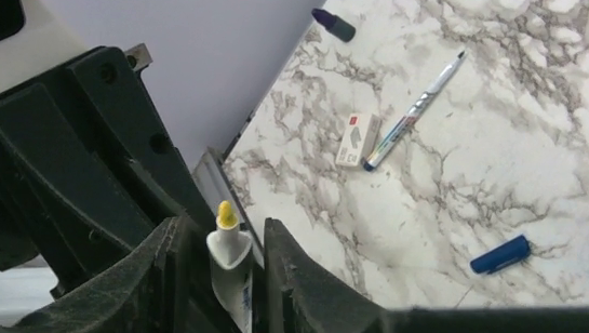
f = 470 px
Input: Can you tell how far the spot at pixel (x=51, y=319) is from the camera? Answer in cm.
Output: Depth: 6.7cm.
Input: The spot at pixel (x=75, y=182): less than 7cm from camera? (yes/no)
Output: No
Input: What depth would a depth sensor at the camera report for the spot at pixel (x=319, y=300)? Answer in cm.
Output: Around 8.1cm.
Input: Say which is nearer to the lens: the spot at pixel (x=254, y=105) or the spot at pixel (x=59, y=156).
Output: The spot at pixel (x=59, y=156) is closer to the camera.
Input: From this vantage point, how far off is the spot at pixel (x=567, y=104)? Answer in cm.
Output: That's 35.0cm.
